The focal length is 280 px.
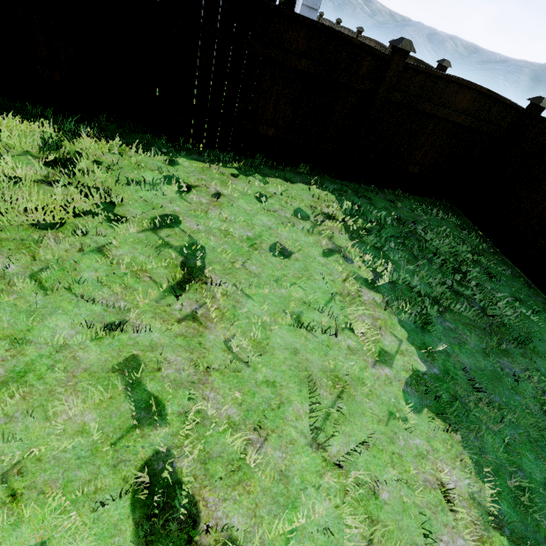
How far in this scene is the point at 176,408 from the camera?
1959 mm

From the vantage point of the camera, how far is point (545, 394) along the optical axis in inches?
122

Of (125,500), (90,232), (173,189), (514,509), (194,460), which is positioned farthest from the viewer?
(173,189)

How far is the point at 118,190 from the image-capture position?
3259 millimetres

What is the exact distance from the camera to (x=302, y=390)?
91.3 inches

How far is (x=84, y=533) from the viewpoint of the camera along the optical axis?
1.43 metres

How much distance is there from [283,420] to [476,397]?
2.05 meters

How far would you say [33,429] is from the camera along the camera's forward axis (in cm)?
167

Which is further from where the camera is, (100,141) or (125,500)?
(100,141)

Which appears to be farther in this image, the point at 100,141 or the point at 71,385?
the point at 100,141

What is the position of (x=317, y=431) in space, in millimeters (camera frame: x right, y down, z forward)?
(339, 1193, 2127)

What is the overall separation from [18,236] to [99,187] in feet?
3.53

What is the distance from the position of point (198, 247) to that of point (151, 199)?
3.23 feet

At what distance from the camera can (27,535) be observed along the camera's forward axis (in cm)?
139

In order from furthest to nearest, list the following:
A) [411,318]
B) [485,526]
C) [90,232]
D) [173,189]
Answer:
1. [173,189]
2. [411,318]
3. [90,232]
4. [485,526]

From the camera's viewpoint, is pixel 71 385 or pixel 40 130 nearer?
pixel 71 385

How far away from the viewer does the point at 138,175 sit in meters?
3.75

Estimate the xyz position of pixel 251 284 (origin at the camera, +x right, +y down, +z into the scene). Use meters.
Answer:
(-0.22, 0.12, 2.97)

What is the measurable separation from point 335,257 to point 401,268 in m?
0.92

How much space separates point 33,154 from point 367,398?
4.59m

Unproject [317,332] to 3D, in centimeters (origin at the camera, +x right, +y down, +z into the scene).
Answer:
(44, 58, 278)

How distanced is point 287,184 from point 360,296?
2.45 metres

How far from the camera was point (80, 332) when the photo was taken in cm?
213
